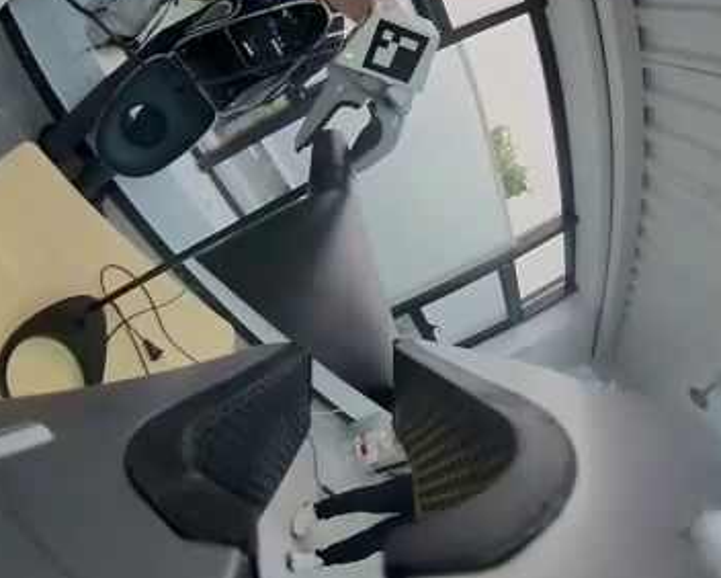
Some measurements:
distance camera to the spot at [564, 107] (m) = 1.62
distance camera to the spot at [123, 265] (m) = 0.50
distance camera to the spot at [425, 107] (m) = 1.54
